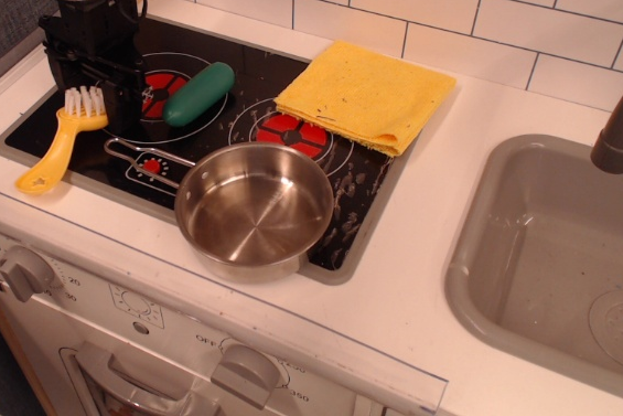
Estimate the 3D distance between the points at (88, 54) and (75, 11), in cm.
3.2
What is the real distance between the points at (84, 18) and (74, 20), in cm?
1.2
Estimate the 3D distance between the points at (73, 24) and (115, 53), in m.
0.033
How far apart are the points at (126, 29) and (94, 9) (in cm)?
3.7
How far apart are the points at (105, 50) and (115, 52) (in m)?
0.008
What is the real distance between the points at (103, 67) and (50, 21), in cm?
5.4
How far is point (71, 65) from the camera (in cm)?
49.4
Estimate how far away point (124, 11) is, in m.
0.465
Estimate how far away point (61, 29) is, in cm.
48.0
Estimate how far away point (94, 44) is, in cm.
45.4
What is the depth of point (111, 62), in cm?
45.3
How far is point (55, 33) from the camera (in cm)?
47.6
